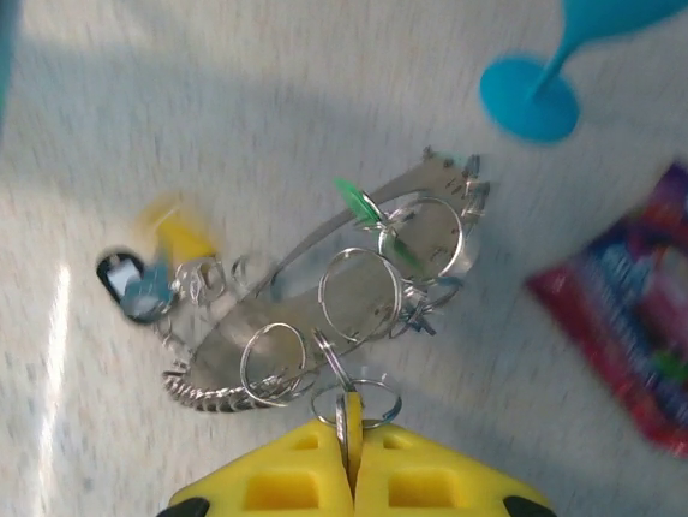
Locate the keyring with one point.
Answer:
(322, 293)

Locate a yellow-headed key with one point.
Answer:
[173, 231]

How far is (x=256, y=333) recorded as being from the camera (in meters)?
0.236

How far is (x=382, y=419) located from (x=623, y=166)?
0.244 meters

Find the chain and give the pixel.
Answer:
[202, 393]

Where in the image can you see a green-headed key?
(353, 200)

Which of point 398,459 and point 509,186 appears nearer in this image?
point 398,459

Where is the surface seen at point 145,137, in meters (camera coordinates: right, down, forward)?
(-0.118, -0.072, 0.282)

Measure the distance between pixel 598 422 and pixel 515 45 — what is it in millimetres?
268

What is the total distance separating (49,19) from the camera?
300 millimetres

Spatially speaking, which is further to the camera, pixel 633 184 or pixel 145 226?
pixel 633 184

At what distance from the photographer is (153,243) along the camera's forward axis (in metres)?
0.260

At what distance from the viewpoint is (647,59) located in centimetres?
36.7

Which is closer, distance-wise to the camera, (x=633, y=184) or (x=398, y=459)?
(x=398, y=459)

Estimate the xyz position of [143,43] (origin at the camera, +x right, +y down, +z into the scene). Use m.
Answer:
(-0.129, -0.138, 0.305)

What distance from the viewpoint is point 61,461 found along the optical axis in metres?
0.218

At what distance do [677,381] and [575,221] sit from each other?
0.362 ft

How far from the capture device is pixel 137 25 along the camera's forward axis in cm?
30.8

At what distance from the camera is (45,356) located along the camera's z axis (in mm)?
233

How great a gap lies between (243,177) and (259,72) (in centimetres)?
7.8

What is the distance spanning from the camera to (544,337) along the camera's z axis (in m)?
0.274
